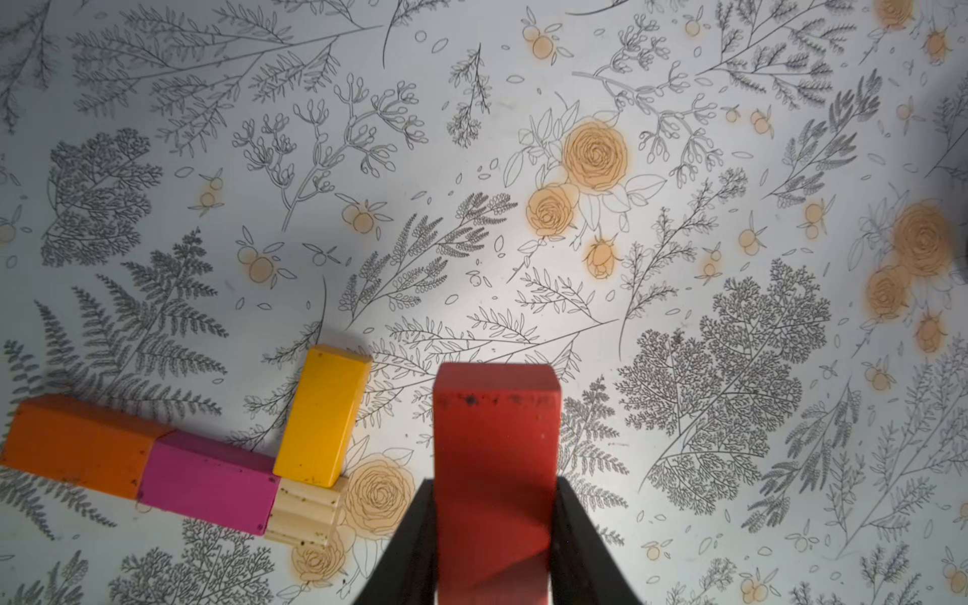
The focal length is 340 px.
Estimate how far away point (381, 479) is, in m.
0.18
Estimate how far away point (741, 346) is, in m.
0.20
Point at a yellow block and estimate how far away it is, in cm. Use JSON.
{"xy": [322, 414], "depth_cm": 16.8}
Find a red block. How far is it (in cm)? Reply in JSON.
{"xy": [495, 445], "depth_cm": 8.1}
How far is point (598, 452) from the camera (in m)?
0.20
